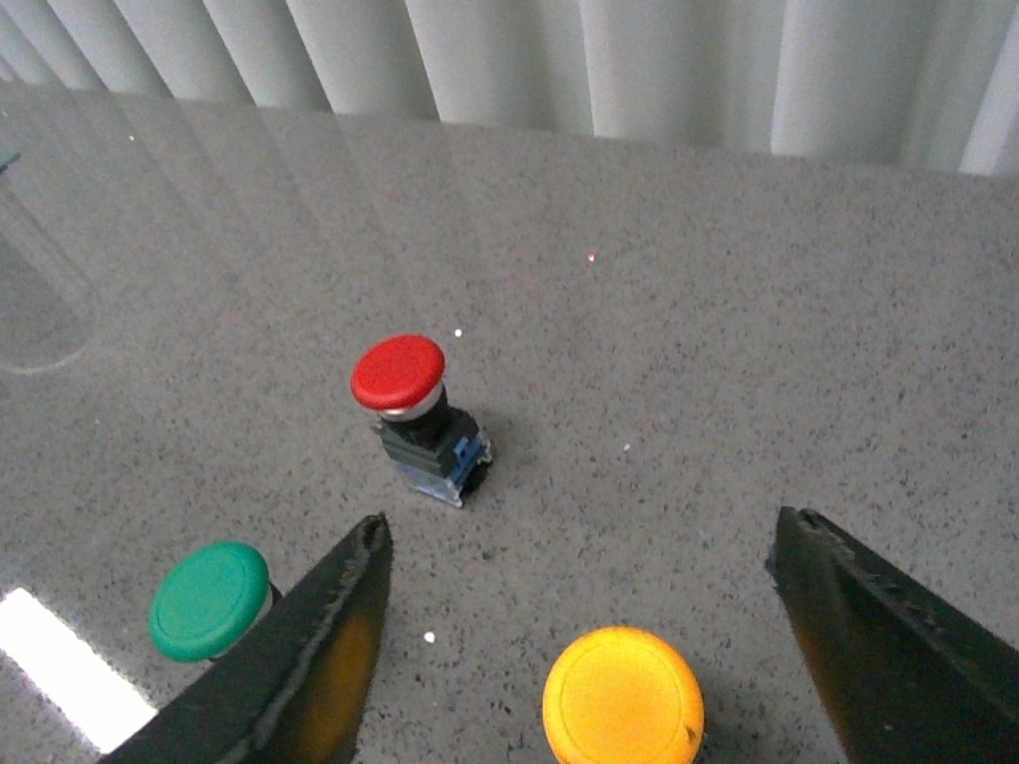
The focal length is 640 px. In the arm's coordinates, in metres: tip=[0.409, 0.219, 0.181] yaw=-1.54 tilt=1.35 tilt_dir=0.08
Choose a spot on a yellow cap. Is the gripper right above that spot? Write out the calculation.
Yellow cap: pixel (624, 704)
Where the gripper would land: (612, 714)
Offset right in the image ~ 0.004 m
Offset up in the image ~ 0.002 m
Image right, in the arm's axes = (cos(yaw), sin(yaw)) = (cos(-1.54), sin(-1.54)) = (0.031, -1.000)
Image up, in the arm's axes = (-sin(yaw), cos(yaw)) = (1.000, 0.031)
Move = offset right * image right + offset up * image up = 0.004 * (0.031, -1.000) + 0.002 * (1.000, 0.031) = (0.002, -0.004) m
Goal = tip + move = (0.409, 0.219) + (0.002, -0.004) = (0.411, 0.215) m
Length of the move = sqrt(0.002**2 + (-0.004)**2) = 0.004 m
Lined up (within 0.02 m)? 0.004 < 0.02, so yes
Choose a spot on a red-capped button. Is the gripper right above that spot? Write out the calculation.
Red-capped button: pixel (398, 373)
Where the gripper would land: (612, 714)
Offset right in the image ~ -0.071 m
Offset up in the image ~ 0.134 m
Image right, in the arm's axes = (cos(yaw), sin(yaw)) = (cos(-1.54), sin(-1.54)) = (0.031, -1.000)
Image up, in the arm's axes = (-sin(yaw), cos(yaw)) = (1.000, 0.031)
Move = offset right * image right + offset up * image up = -0.071 * (0.031, -1.000) + 0.134 * (1.000, 0.031) = (0.132, 0.075) m
Goal = tip + move = (0.409, 0.219) + (0.132, 0.075) = (0.541, 0.294) m
Length of the move = sqrt(0.132**2 + 0.075**2) = 0.152 m
Lined up (within 0.02 m)? 0.152 >= 0.02, so no
